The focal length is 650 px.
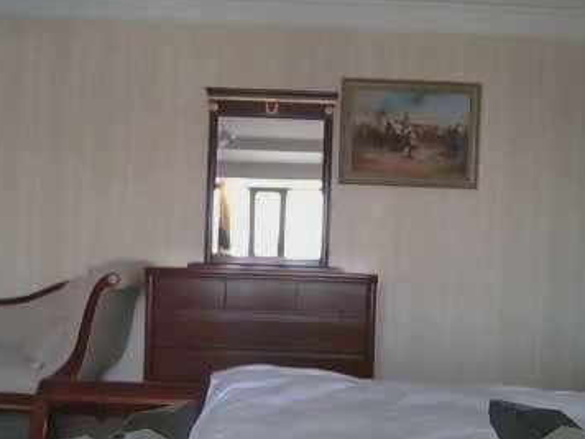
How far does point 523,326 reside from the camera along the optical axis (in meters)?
3.700

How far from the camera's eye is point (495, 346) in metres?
3.695

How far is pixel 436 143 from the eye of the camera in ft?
12.344

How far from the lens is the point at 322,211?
3705 mm

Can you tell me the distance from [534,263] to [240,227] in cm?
171.7

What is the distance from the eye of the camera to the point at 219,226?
3.703 m

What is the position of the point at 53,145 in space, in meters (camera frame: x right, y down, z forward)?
(-1.367, -0.419, 3.779)

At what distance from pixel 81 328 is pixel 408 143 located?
2046 millimetres

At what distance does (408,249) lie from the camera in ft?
12.247

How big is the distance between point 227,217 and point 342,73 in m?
1.066

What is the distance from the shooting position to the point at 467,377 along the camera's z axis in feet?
12.066

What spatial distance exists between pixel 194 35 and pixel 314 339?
74.17 inches

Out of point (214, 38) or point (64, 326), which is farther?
point (214, 38)

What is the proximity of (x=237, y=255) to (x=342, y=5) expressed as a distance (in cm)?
156.5

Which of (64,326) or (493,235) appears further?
(493,235)

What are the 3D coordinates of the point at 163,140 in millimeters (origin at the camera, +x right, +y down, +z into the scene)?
(-736, -447, 3778)

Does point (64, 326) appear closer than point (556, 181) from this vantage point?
Yes

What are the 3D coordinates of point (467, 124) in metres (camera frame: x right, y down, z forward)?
(1.016, -0.548, 3.770)

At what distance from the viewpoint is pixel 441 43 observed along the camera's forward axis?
380.9 centimetres

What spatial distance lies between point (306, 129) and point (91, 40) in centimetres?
134.1

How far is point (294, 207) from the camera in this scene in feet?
12.203
